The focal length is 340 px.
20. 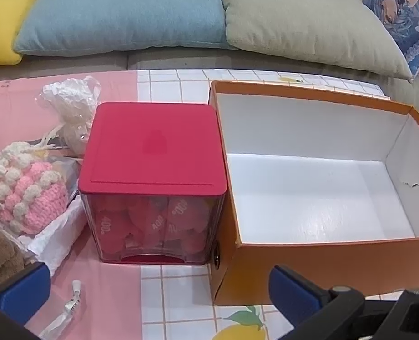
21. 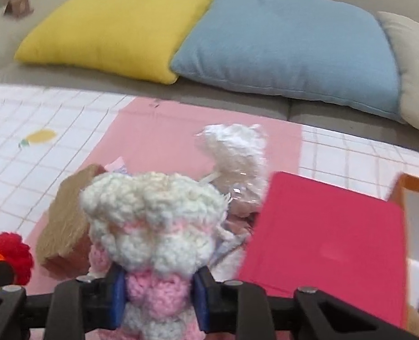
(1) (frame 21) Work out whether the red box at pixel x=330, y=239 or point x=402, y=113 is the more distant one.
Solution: Point x=402, y=113.
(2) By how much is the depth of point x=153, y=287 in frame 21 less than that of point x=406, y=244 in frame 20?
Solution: 14.9 centimetres.
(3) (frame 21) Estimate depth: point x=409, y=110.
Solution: 50.2 centimetres.
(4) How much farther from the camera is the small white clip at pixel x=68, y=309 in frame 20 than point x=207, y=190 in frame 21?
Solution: 14.6 centimetres.
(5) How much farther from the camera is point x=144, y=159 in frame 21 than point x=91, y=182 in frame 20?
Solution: 21.1 centimetres.
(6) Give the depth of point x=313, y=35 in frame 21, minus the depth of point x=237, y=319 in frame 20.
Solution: 27.3 centimetres.
